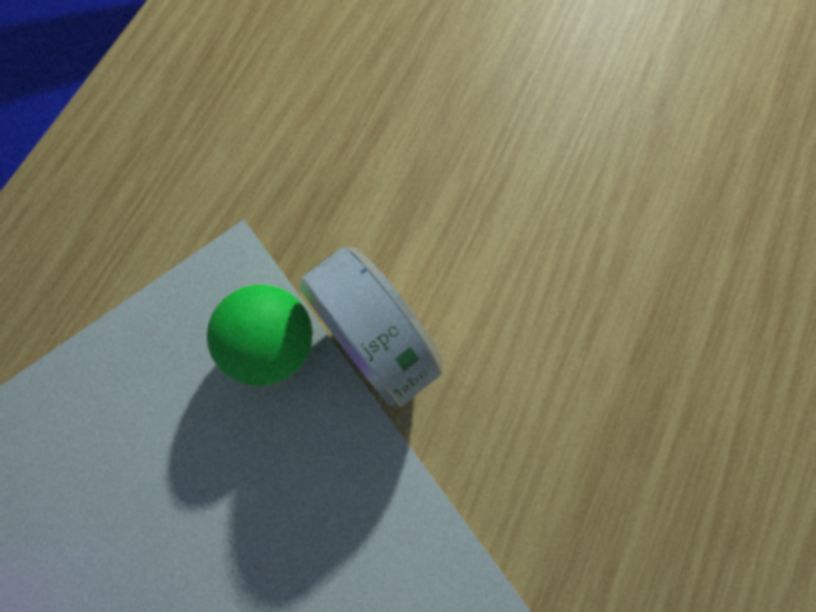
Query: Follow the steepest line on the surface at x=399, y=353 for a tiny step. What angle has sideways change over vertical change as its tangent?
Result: approx. 52°
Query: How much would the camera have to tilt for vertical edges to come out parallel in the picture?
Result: approx. 75°
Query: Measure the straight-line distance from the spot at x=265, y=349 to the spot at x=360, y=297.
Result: approx. 6 cm
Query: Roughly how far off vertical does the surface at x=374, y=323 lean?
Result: approx. 76°
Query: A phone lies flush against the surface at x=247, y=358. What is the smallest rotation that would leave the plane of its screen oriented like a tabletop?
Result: approx. 38°
